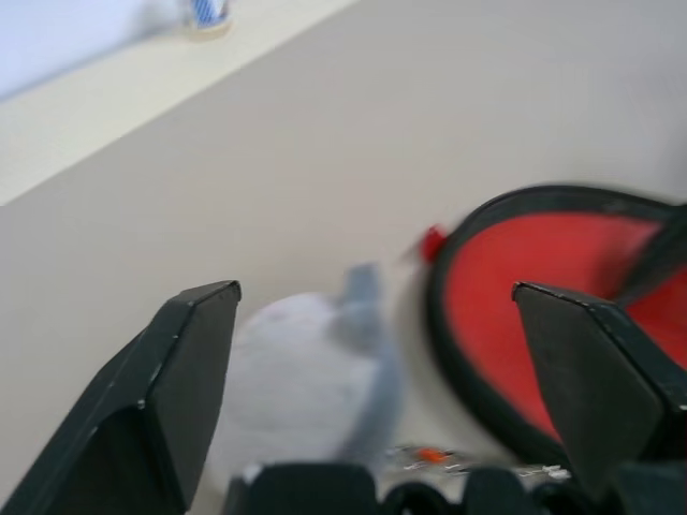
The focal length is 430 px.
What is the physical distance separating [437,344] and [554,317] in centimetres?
12.0

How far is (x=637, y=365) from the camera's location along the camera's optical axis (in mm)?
64

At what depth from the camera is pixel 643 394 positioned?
0.061 metres

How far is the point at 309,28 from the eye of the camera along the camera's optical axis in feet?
1.660

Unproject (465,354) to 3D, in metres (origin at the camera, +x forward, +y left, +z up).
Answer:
(0.194, -0.056, -0.044)

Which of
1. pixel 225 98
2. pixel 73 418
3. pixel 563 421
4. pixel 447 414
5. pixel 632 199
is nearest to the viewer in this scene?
pixel 73 418

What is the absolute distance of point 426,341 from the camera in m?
0.207

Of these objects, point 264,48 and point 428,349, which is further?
point 264,48

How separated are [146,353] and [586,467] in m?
0.076

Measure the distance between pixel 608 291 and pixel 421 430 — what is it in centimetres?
12.4

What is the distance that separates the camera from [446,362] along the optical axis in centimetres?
19.7

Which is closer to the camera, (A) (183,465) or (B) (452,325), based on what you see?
(A) (183,465)

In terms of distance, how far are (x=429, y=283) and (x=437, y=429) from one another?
2.97 inches

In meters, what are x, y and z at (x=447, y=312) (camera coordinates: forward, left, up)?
(0.210, -0.051, -0.026)

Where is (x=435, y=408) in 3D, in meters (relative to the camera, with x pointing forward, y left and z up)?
(0.185, -0.040, -0.065)

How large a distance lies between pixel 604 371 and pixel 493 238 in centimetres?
18.2

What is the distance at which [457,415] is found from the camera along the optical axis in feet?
0.605

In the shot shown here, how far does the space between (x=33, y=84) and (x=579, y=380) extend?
0.610 m

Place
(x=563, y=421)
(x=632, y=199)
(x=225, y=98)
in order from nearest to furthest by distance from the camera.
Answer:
(x=563, y=421)
(x=632, y=199)
(x=225, y=98)

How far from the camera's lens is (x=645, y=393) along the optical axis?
0.200 feet

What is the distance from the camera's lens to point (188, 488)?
6.8cm

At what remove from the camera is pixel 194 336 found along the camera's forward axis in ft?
0.237

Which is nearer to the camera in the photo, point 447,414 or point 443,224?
point 447,414
